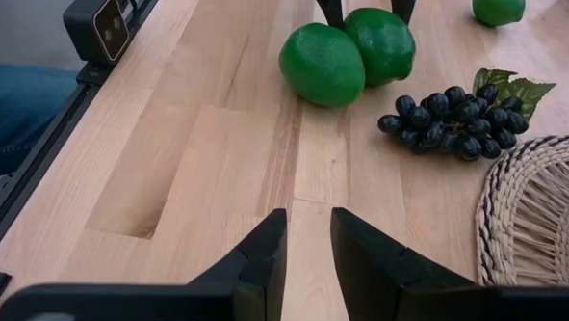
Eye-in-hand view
closest to lens, the surface at (12,263) or the surface at (104,102) = surface at (12,263)
closest to lens, the surface at (104,121) or the surface at (69,200) = surface at (69,200)
closest to lens, the surface at (270,196) or the surface at (502,183) = surface at (270,196)
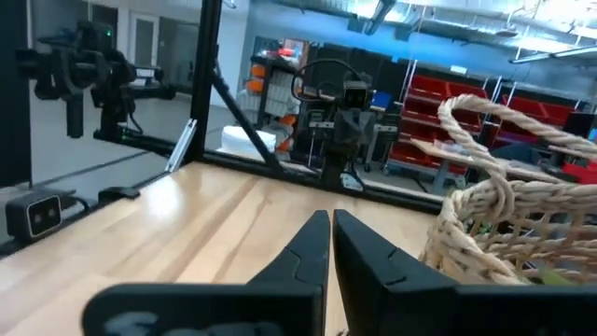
closest to lens, the surface at (61,169) or the surface at (545,103) = surface at (61,169)
closest to lens, the surface at (139,277) or the surface at (319,228) = surface at (319,228)
closest to lens, the surface at (569,263) or the surface at (582,179) = surface at (569,263)
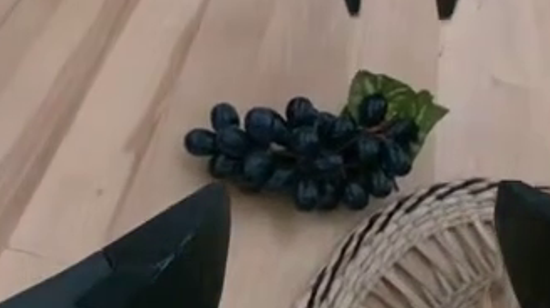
closest to lens, the surface at (41,307) or the surface at (104,106) = surface at (41,307)
